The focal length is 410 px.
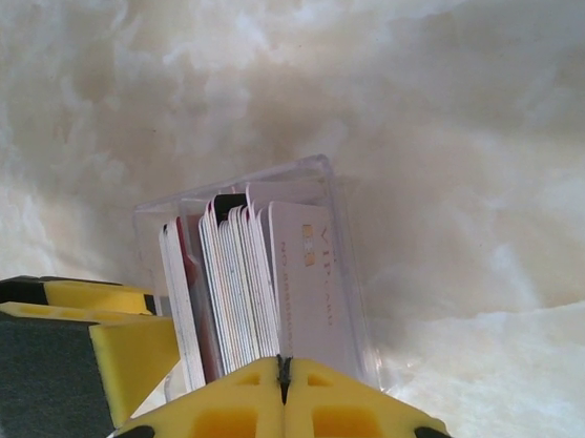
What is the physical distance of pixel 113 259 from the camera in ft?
0.816

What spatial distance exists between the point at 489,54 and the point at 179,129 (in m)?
0.147

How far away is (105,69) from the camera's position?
9.35 inches

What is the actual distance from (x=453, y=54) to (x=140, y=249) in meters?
0.187

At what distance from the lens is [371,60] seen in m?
0.169

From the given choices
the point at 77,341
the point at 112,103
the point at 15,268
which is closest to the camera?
the point at 77,341

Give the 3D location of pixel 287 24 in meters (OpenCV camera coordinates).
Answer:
(-0.002, -0.086, 0.184)

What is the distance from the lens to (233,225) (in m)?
0.131

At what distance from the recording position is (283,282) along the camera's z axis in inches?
4.89

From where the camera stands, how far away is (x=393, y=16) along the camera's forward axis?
163 millimetres

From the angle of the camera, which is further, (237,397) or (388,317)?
(388,317)

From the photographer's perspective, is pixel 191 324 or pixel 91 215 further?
pixel 91 215

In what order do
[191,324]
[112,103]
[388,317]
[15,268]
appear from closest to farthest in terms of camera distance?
[191,324]
[388,317]
[112,103]
[15,268]

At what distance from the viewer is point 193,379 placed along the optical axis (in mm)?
150

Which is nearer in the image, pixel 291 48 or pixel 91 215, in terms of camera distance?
pixel 291 48

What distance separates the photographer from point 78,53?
0.247 meters

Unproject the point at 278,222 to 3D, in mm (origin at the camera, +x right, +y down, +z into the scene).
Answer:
(-4, 1, 124)

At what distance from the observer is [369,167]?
173mm

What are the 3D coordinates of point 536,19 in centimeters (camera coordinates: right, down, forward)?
(8.3, -6.8, 14.2)

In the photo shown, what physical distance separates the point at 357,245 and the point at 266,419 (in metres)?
0.119

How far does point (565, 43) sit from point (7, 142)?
1.083 feet

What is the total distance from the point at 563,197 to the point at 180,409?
140mm
